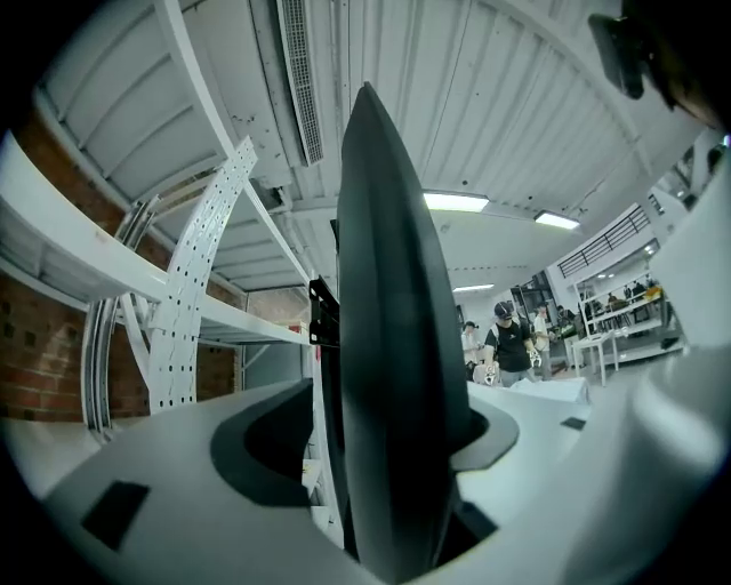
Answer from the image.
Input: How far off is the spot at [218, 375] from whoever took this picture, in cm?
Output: Approximately 89.4 cm.
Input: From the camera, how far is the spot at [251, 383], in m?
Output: It's roughly 1.091 m from the lens.
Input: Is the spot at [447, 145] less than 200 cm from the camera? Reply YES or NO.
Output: YES
